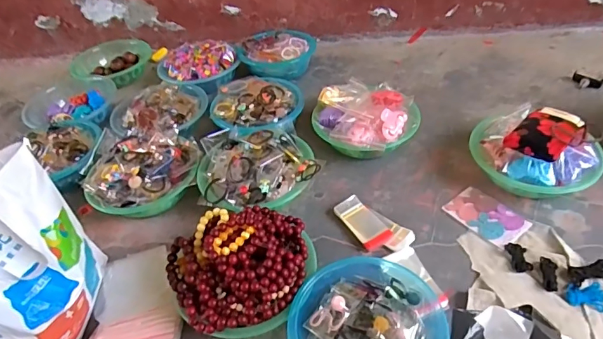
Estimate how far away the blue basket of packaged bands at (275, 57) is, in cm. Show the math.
Opposite edges: (237, 49), (311, 58)
Actual size: about 21.7 cm
Size in the image = sqrt((311 - 237)^2 + (58 - 49)^2) = 75 px
Focal length: about 440 px
Distance = focal length * actual size / size in the image = 440 * 21.7 / 75 = 127.3 cm
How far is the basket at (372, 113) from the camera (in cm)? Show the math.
Opposite edges: (310, 118), (421, 118)
Actual size: about 25.4 cm
Size in the image = 421 - 310 = 111 px
Distance = focal length * actual size / size in the image = 440 * 25.4 / 111 = 100.7 cm
